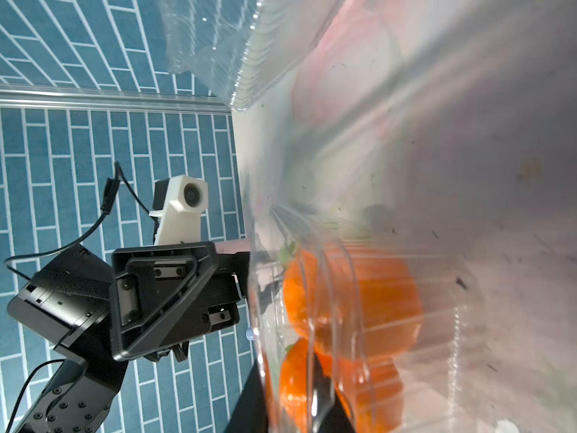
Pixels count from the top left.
- camera range to the spot at pixel (211, 106): 0.665 metres
- depth at the spot at pixel (164, 261): 0.155 metres
- camera range to the spot at pixel (93, 362): 0.211 metres
